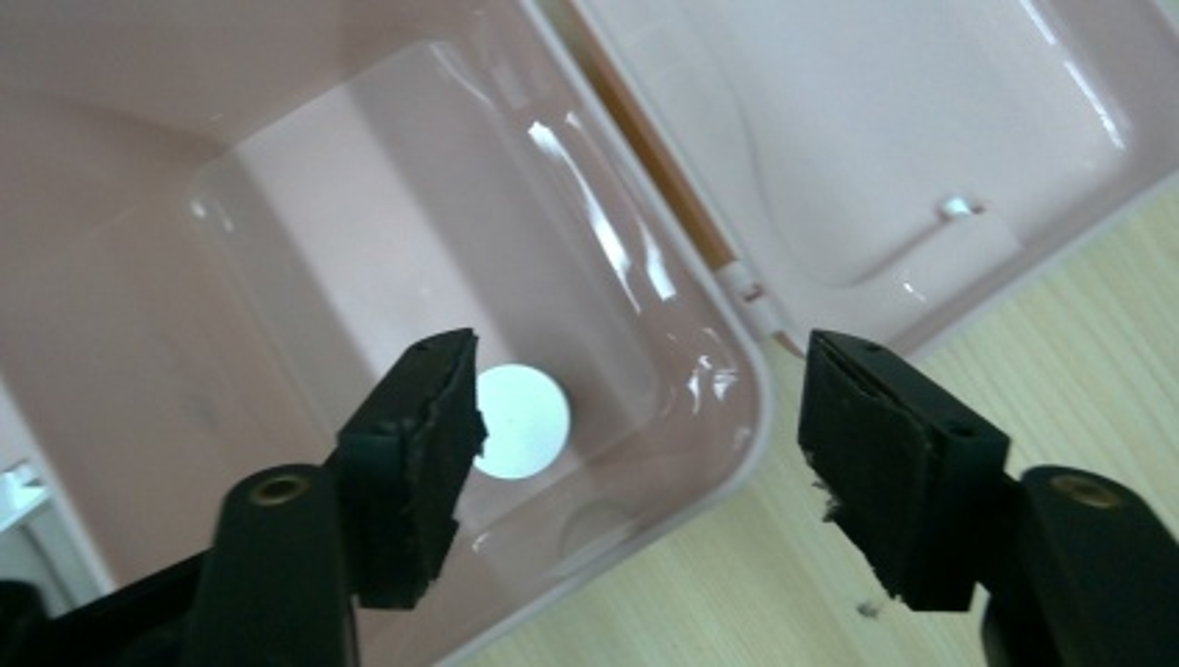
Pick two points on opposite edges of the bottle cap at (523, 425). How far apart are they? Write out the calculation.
Real span ~ 3.8 cm
Opposite edges: (520, 480), (527, 369)
Span in pixels = sqrt((527 - 520)**2 + (480 - 369)**2) = 111 px
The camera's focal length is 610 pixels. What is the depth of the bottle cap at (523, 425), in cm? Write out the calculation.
Depth = focal length * real span / span in pixels = 610 * 3.8 / 111 = 20.9 cm
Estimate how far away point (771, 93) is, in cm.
18.3
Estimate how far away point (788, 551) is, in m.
0.264
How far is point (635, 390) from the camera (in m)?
0.267
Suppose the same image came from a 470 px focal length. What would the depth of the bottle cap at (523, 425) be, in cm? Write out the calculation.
Depth = focal length * real span / span in pixels = 470 * 3.8 / 111 = 16.1 cm
